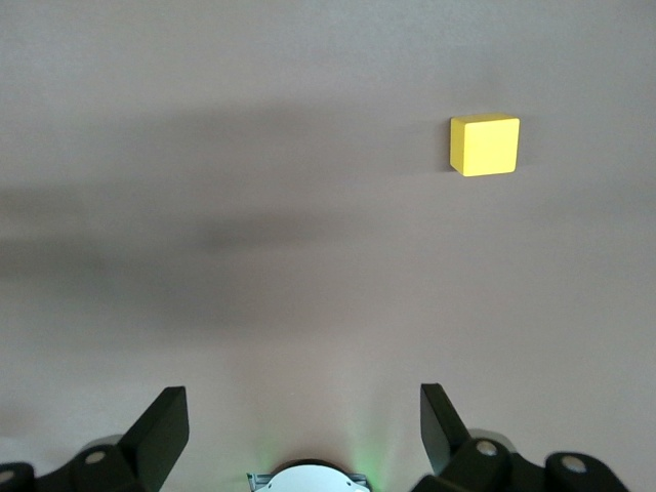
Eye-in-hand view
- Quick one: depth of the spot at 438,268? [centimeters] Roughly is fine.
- 47 centimeters
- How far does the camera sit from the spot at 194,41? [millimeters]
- 371 millimeters
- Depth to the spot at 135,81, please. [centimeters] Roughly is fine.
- 39 centimeters
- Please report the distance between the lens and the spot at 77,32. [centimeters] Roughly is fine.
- 37 centimeters
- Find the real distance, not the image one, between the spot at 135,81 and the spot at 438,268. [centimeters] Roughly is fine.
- 38 centimeters
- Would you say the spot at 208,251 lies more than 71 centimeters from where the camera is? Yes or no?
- no
